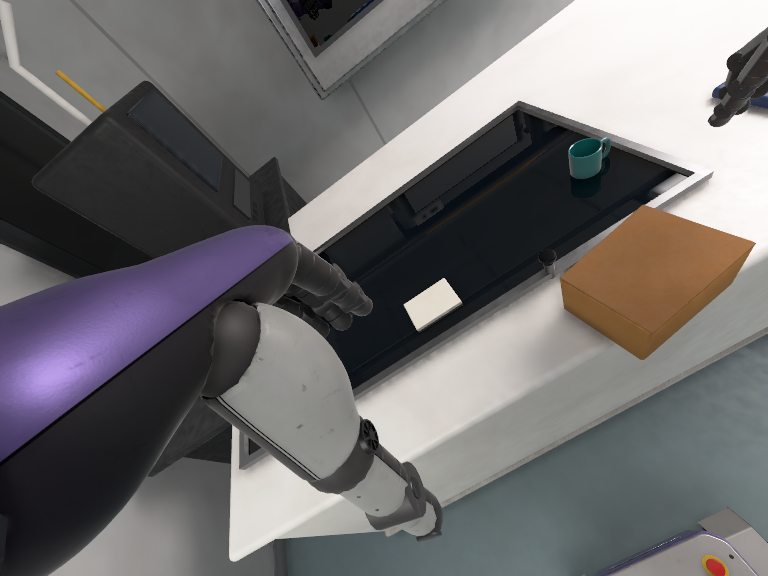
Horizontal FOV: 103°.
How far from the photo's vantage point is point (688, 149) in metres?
0.747

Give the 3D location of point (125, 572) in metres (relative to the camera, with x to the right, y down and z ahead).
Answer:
(-0.880, 0.968, 1.048)

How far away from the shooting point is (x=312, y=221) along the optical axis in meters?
1.464

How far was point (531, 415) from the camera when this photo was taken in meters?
0.874

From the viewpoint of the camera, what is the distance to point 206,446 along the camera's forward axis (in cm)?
117.5

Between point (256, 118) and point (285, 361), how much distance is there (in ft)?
9.791

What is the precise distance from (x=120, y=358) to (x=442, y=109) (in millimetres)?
1628

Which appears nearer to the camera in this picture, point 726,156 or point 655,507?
point 726,156

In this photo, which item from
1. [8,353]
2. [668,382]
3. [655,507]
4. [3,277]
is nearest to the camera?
[8,353]

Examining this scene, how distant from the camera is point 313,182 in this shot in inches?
119.53

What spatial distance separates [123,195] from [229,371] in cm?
144.5

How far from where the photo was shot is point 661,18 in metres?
1.037

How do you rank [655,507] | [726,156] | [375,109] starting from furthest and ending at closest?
1. [375,109]
2. [655,507]
3. [726,156]

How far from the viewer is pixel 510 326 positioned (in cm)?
72.9

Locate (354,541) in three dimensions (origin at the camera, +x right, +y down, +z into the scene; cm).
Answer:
(-14.0, 120.1, 145.9)

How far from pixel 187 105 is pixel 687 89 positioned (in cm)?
289.5

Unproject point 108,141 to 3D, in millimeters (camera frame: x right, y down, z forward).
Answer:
(-932, -496, 1042)

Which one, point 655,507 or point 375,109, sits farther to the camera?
point 375,109

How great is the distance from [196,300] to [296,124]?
9.847 ft

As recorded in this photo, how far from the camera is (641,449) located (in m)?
1.152

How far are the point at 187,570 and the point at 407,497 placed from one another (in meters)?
1.616

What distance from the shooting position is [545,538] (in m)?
1.151

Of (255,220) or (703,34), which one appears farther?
(255,220)
